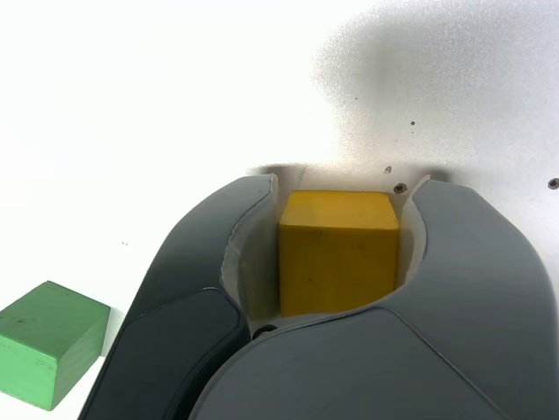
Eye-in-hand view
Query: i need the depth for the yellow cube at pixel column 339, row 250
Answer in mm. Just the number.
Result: 114
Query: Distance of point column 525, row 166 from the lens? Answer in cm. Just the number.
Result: 13.3
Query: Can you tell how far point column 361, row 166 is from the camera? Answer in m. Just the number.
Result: 0.143
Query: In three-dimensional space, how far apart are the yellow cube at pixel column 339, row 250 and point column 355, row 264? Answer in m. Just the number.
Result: 0.007
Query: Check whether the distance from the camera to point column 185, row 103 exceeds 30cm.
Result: No
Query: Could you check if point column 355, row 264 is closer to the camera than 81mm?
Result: No
